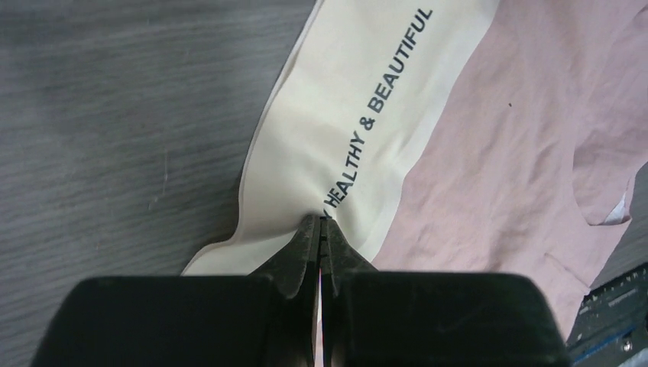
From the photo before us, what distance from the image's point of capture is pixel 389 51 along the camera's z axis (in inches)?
5.47

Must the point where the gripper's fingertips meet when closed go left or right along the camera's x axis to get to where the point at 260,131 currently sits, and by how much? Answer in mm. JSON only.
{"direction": "left", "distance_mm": 23}

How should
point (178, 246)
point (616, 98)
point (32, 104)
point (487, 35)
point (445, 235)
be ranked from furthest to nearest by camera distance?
point (616, 98) → point (445, 235) → point (487, 35) → point (178, 246) → point (32, 104)

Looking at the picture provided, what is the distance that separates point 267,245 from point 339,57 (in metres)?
0.08

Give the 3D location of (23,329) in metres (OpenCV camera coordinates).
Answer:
(-0.109, 0.052, 0.119)

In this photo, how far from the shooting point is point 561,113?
18.7 centimetres

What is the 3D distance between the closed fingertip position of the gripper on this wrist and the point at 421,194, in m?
0.06

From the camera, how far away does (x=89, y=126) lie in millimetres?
109

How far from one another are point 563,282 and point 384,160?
193 millimetres

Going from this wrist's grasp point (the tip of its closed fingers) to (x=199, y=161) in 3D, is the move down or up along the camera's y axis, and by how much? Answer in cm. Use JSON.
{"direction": "up", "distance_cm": 2.7}

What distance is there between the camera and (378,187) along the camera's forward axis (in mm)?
155

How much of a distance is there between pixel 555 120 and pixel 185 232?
204mm

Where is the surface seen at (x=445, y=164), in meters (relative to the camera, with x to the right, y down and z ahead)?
(0.062, -0.011, 0.168)

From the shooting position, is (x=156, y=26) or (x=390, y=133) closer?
(x=156, y=26)

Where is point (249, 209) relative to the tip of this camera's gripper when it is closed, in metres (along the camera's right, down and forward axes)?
(-0.028, -0.008, -0.013)

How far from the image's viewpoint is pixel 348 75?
136 mm

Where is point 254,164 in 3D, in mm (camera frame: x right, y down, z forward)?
(-28, -8, 133)

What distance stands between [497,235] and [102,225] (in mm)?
202

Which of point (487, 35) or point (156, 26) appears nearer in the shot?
point (156, 26)

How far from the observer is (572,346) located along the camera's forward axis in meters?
0.28

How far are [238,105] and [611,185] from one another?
256 mm

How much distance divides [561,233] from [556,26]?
0.439ft

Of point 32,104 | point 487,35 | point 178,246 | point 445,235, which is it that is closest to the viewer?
point 32,104

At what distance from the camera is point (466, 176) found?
0.17 metres

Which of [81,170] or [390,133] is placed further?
[390,133]

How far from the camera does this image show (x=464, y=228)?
185 millimetres

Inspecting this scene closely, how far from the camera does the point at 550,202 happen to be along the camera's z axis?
20.7 cm
